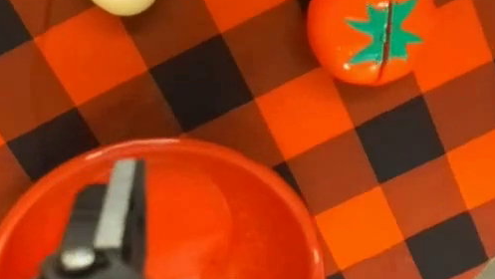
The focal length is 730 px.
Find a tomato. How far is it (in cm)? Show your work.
Pixel: (371, 11)
Opposite edges: (308, 20), (433, 20)
Size in the image = 433 - 308 = 125 px
Physical size ≈ 5.6 cm
Depth = focal length · physical size / size in the image = 730 · 5.6 / 125 = 32.7 cm
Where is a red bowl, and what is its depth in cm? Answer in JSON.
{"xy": [233, 250], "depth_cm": 40.1}
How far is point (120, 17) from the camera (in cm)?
34.9
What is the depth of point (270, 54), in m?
0.365
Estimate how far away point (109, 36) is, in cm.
35.1
